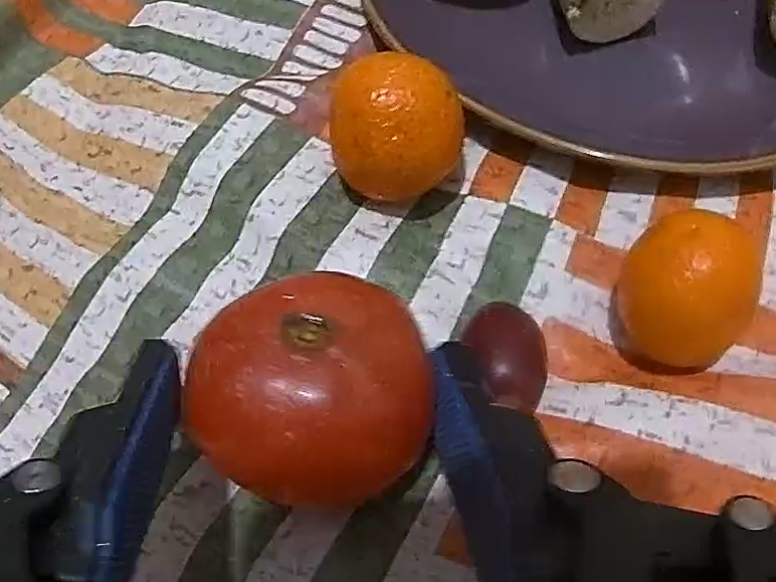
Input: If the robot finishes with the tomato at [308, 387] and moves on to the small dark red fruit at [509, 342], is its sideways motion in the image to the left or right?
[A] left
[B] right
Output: [B]
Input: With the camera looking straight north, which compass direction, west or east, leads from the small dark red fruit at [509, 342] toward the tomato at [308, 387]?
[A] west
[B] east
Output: [A]
